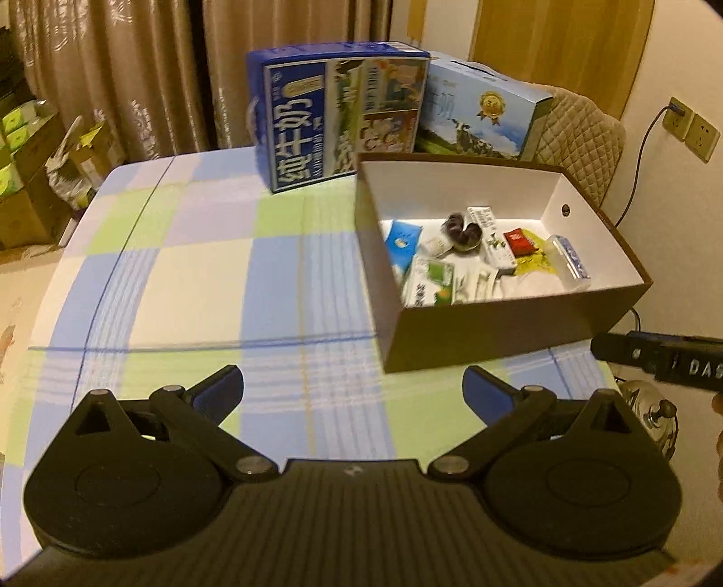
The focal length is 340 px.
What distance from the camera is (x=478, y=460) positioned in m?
0.06

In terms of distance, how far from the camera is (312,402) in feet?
1.04

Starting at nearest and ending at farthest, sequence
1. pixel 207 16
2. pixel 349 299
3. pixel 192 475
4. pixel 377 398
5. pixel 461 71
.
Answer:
pixel 192 475 → pixel 377 398 → pixel 349 299 → pixel 461 71 → pixel 207 16

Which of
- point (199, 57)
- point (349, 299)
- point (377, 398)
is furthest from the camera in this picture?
point (199, 57)

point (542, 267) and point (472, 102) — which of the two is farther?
point (472, 102)

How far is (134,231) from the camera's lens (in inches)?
17.94

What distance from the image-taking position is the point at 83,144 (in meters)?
0.75

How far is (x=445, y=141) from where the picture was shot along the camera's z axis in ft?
1.87

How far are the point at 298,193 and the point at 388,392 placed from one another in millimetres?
352

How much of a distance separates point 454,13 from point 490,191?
47.4 cm

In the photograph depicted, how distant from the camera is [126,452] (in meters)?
0.05

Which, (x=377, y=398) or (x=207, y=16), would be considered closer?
(x=377, y=398)

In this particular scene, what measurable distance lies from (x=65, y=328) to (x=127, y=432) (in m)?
0.44

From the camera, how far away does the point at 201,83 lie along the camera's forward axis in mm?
1193

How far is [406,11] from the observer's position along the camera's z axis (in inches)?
34.79

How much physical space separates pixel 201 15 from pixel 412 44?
2.980 ft

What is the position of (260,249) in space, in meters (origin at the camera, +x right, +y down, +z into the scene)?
(-0.127, -0.051, 0.446)

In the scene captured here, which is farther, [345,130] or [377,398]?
[345,130]

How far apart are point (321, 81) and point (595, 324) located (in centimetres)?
48.9

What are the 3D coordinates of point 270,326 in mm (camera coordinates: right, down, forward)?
(-93, 45, 372)

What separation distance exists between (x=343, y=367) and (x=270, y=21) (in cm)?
136.7

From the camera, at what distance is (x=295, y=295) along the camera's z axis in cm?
40.1

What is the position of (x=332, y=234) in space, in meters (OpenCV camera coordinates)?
(-0.030, -0.074, 0.473)
